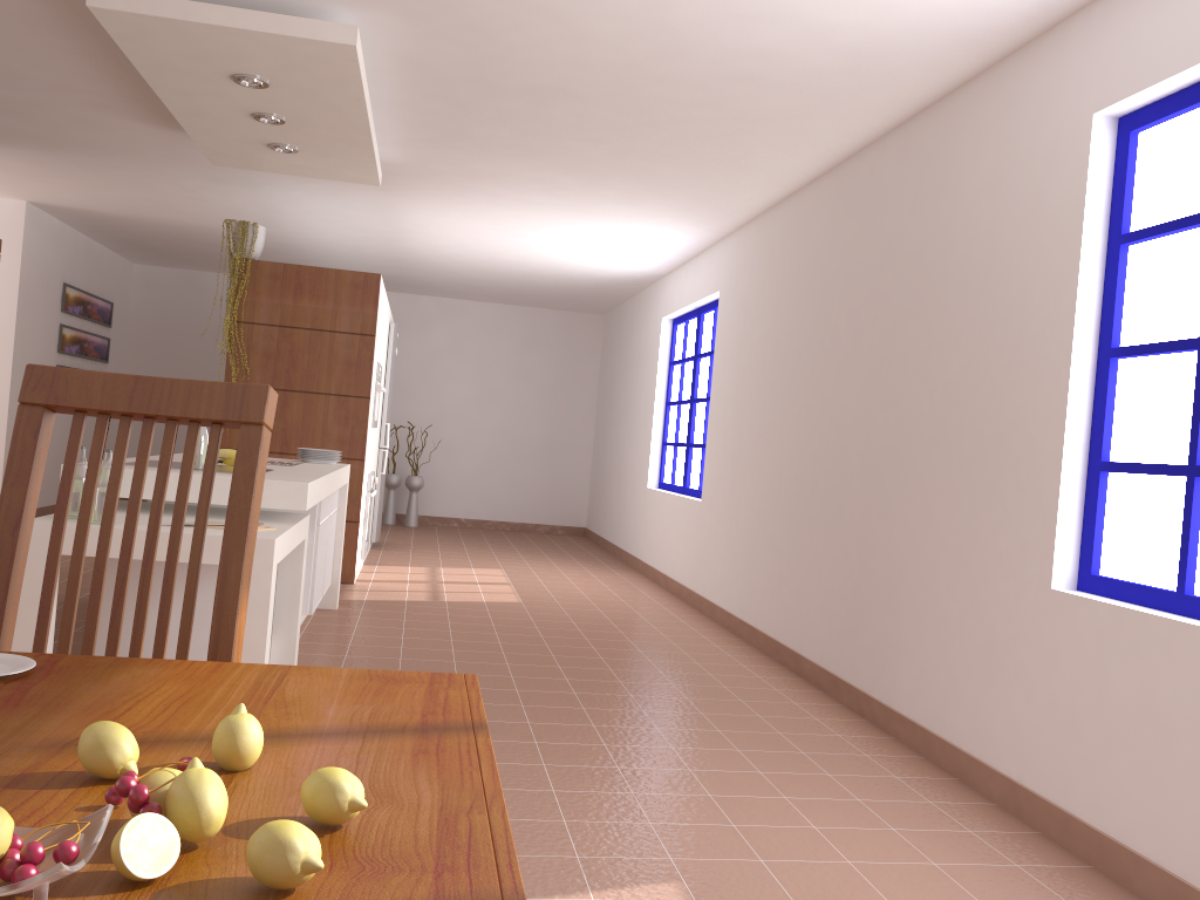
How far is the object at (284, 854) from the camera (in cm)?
61.8
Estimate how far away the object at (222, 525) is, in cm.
343.8
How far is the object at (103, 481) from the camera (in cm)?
322.0
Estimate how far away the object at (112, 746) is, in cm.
77.5
